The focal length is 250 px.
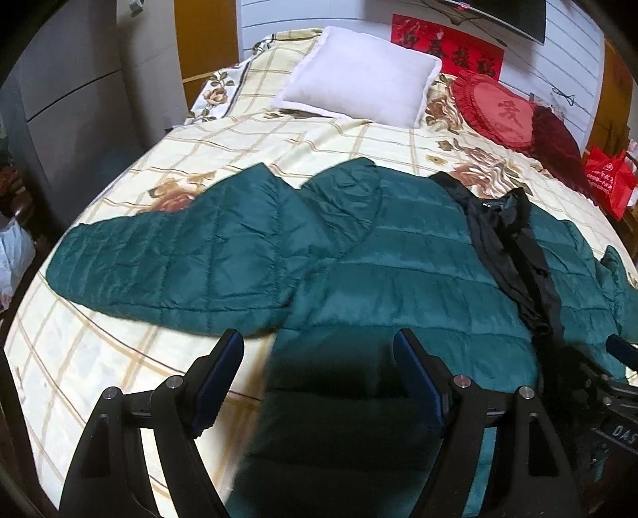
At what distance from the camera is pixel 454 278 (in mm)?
180

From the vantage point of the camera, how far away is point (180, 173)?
13.58 inches

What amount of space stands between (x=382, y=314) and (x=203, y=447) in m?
0.157

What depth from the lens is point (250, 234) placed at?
7.09 inches

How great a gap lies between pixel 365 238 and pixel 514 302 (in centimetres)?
14.9

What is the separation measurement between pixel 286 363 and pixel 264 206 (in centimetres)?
12.5

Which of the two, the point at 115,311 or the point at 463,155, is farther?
the point at 463,155

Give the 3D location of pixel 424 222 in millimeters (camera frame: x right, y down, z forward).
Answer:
(103, -44, 223)

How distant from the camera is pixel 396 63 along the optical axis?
1.576ft

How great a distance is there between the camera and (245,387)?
0.503 ft

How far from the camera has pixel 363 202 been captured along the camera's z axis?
23.8cm

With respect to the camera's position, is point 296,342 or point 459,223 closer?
point 296,342

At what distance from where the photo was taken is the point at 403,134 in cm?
46.6

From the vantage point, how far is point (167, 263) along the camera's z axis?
0.577ft

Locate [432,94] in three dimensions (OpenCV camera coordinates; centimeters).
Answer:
(40.4, -62.0, 64.9)

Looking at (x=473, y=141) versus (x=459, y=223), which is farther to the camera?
(x=473, y=141)

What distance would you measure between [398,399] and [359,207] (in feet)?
0.578

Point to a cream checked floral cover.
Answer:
(119, 378)
